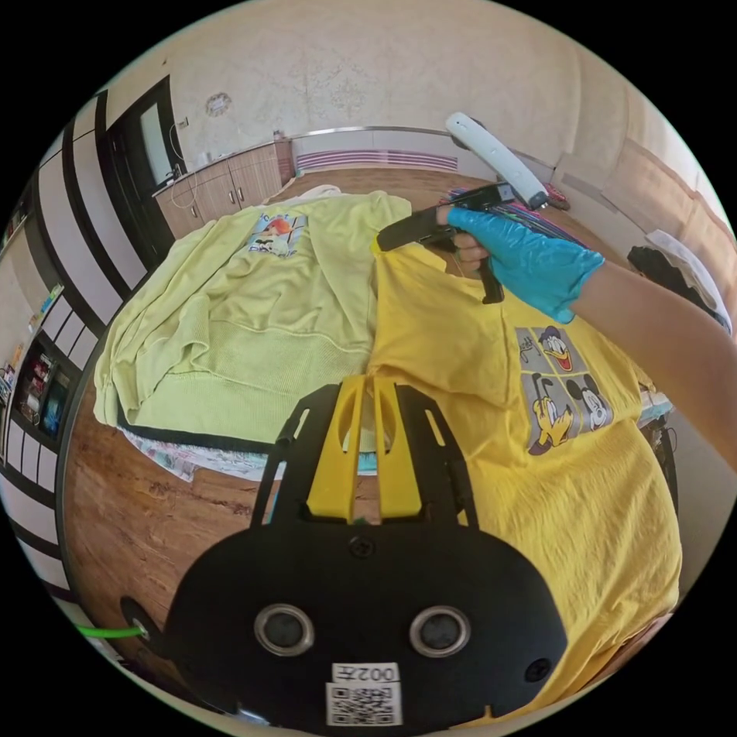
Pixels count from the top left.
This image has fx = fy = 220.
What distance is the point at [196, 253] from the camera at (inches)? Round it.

~16 inches.

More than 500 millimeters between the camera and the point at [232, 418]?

No.

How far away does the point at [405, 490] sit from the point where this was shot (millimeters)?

~64 millimeters.

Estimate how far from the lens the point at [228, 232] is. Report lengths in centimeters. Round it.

~48 centimeters.

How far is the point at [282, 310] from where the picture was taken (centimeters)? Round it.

~29 centimeters.

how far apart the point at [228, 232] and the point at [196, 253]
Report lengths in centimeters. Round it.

~14 centimeters.

